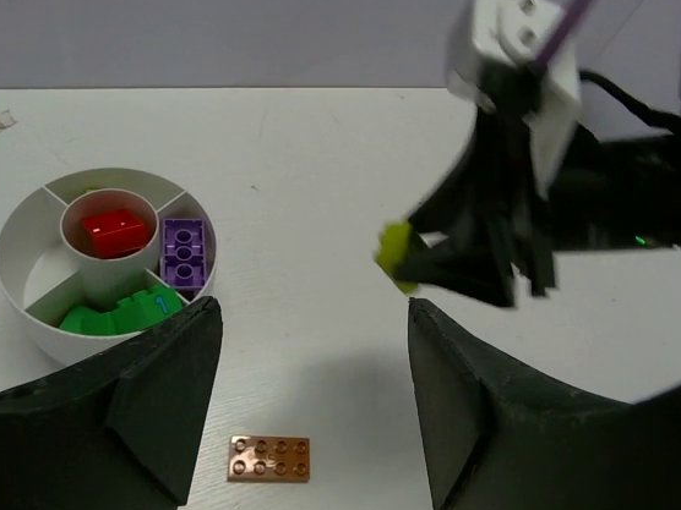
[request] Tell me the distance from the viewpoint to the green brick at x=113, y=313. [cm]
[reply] 31.8cm
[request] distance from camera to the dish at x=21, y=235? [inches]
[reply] 13.7in
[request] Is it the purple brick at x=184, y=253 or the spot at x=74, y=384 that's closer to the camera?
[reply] The spot at x=74, y=384
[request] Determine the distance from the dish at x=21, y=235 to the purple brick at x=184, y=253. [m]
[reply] 0.118m
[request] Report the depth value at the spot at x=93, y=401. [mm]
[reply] 71mm
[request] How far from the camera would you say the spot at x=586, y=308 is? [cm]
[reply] 58.0cm
